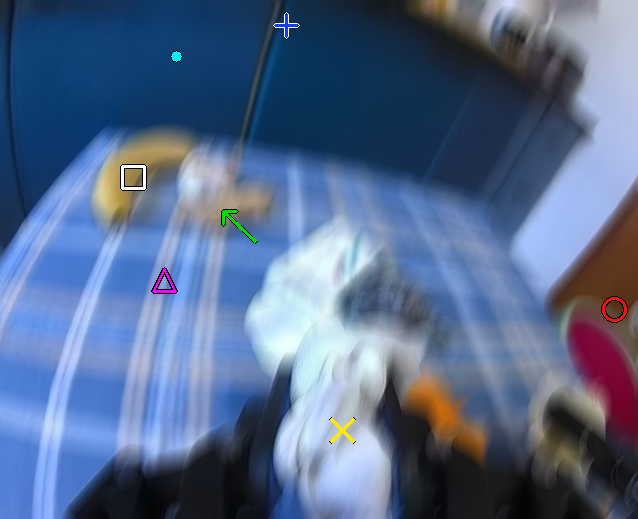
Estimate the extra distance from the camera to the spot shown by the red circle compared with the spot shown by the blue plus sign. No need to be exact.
0.49 metres
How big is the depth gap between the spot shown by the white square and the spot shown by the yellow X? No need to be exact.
0.20 metres
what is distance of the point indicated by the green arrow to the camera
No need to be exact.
0.28 metres
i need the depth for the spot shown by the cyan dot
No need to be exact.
0.39 metres
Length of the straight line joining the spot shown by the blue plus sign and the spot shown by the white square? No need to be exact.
0.33 metres
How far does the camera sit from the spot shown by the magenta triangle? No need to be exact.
0.23 metres
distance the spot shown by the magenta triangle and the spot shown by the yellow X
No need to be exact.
0.19 metres
